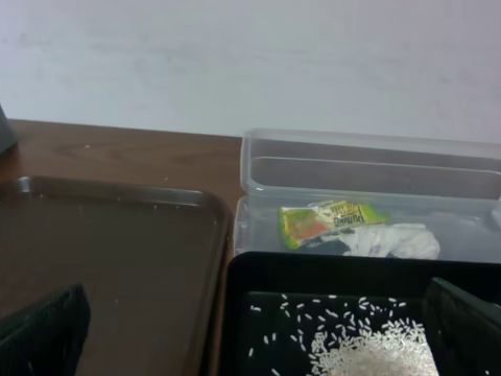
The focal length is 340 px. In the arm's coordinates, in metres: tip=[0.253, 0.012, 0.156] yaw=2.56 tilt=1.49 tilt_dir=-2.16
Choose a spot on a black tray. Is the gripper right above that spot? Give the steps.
Black tray: pixel (308, 277)
Going straight down, the gripper lands: below the picture
Offset right in the picture ≈ 0.060 m
Offset up in the picture ≈ 0.166 m
Picture right, in the arm's axes = (cos(yaw), sin(yaw)) = (cos(2.56), sin(2.56)) = (-0.836, 0.549)
Picture up, in the arm's axes = (-sin(yaw), cos(yaw)) = (-0.549, -0.836)
Move = offset right × picture right + offset up × picture up = 0.060 × (-0.836, 0.549) + 0.166 × (-0.549, -0.836) = (-0.141, -0.106) m
Target = tip + move = (0.253, 0.012) + (-0.141, -0.106) = (0.112, -0.094) m
Distance to move = √((-0.141)² + (-0.106)²) = 0.176 m
Lined up (within 0.02 m)? 0.176 ≥ 0.02, so no
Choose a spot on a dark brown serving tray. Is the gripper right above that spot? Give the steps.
Dark brown serving tray: pixel (48, 234)
Going straight down, the gripper lands: below the picture
Offset right in the picture ≈ -0.212 m
Offset up in the picture ≈ 0.224 m
Picture right, in the arm's axes = (cos(yaw), sin(yaw)) = (cos(2.56), sin(2.56)) = (-0.836, 0.549)
Picture up, in the arm's axes = (-sin(yaw), cos(yaw)) = (-0.549, -0.836)
Move = offset right × picture right + offset up × picture up = -0.212 × (-0.836, 0.549) + 0.224 × (-0.549, -0.836) = (0.054, -0.304) m
Target = tip + move = (0.253, 0.012) + (0.054, -0.304) = (0.307, -0.292) m
Distance to move = √(0.054² + (-0.304)²) = 0.309 m
Lined up (within 0.02 m)? 0.309 ≥ 0.02, so no
